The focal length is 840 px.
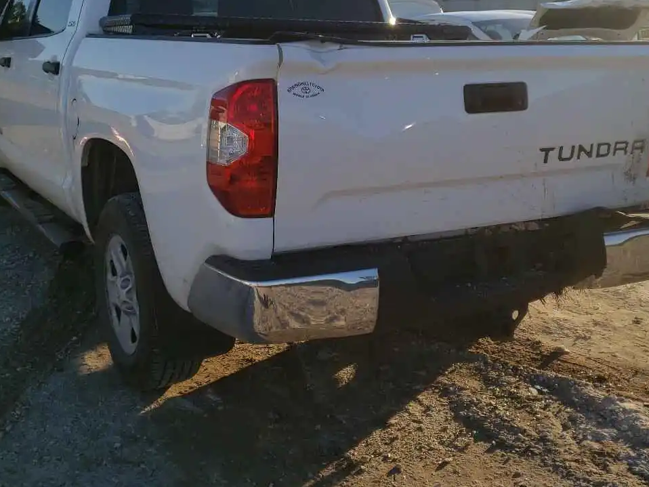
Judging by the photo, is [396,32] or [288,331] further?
[396,32]

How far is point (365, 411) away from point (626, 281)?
126cm

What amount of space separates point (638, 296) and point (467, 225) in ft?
7.64

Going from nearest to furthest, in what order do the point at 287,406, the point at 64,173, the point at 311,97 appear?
the point at 311,97 → the point at 287,406 → the point at 64,173

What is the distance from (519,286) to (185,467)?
59.1 inches

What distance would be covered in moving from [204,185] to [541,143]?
1375 millimetres

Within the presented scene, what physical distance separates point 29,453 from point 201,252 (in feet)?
3.90

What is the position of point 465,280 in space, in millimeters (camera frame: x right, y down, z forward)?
(552, 143, 3323)

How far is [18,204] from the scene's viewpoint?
5.44 m

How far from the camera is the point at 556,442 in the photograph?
352cm

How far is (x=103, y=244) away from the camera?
12.8ft

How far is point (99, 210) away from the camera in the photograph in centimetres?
424

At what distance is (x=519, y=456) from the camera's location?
11.2 feet

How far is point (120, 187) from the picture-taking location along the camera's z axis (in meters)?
4.09

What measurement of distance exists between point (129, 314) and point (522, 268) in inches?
69.3

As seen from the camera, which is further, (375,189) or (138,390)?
(138,390)

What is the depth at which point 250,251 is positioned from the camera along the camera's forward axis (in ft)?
9.63

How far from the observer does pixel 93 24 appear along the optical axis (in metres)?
4.33

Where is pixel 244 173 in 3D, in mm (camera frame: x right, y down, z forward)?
(-275, -239, 2862)

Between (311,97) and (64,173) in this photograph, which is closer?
(311,97)

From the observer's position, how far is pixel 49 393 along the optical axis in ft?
13.1

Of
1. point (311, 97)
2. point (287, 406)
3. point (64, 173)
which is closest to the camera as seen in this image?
point (311, 97)

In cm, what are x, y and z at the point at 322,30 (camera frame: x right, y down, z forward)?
(-1, -105, 408)
